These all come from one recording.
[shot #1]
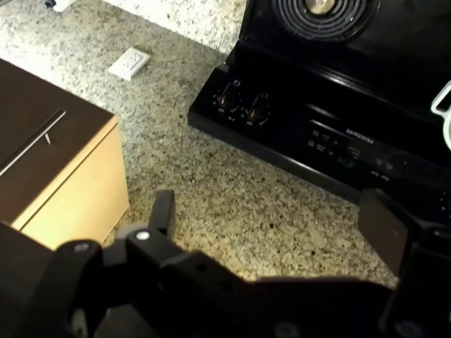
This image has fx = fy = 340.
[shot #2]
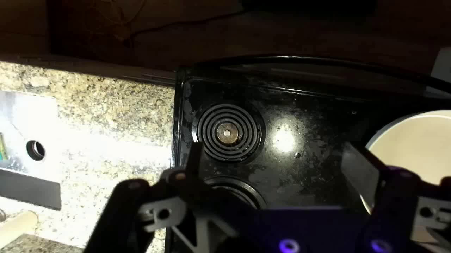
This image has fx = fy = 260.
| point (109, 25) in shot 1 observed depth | 39.1 inches. |
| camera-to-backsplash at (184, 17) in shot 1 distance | 39.1 inches. |
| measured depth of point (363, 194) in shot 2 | 5.4 inches. |
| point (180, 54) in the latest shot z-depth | 58.9 inches. |
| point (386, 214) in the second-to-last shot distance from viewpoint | 5.6 inches. |
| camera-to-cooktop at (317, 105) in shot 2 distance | 24.1 inches. |
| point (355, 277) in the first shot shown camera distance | 28.3 inches. |
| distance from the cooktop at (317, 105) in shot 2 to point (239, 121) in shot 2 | 7.4 inches. |
